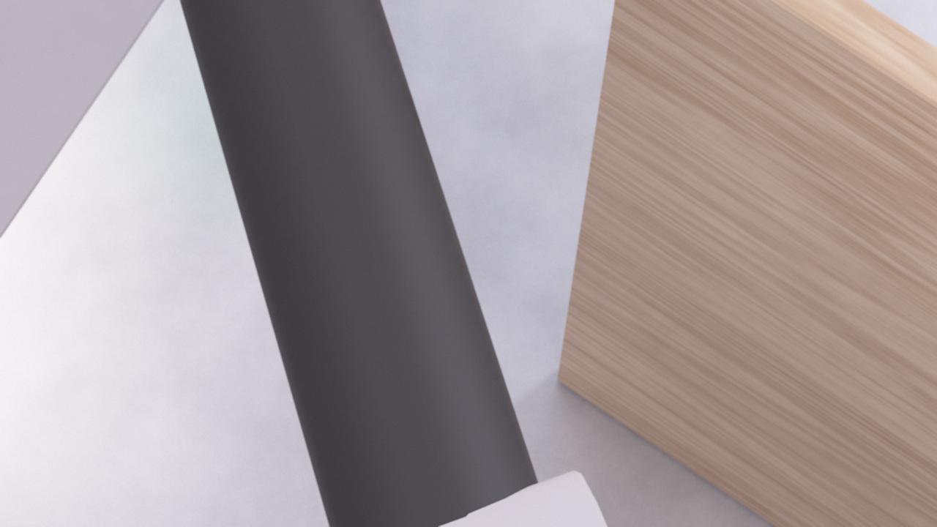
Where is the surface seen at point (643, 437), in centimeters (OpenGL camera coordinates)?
(7.9, -7.9, -157.8)

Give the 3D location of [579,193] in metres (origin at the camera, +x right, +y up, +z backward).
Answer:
(0.051, 0.032, -1.607)

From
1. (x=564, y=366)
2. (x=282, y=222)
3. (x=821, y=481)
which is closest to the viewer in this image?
(x=282, y=222)

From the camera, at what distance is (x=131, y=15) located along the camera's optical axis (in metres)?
2.343

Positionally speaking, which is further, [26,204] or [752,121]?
[26,204]

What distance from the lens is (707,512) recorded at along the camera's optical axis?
1574mm

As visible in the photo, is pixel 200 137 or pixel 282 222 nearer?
pixel 282 222

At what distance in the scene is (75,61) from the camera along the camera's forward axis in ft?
7.663

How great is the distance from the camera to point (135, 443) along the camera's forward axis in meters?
1.580

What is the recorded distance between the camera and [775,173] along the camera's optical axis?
1074mm

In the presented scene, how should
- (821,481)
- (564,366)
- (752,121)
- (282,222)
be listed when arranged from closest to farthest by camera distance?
(282,222), (752,121), (821,481), (564,366)

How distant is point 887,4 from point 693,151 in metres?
0.540

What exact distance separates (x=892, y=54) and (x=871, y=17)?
1.2 centimetres

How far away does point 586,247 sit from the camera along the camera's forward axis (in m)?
1.318

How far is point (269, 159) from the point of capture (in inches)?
36.81

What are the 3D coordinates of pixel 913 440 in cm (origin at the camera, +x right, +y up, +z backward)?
(16.2, -6.4, -126.7)

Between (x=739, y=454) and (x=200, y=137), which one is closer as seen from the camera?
(x=739, y=454)

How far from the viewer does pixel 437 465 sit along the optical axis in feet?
2.862

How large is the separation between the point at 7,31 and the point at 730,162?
1312mm

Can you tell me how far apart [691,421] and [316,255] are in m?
0.587

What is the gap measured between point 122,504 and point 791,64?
0.672 metres

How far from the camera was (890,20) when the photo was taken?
3.053 feet

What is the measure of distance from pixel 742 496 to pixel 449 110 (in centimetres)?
22.7
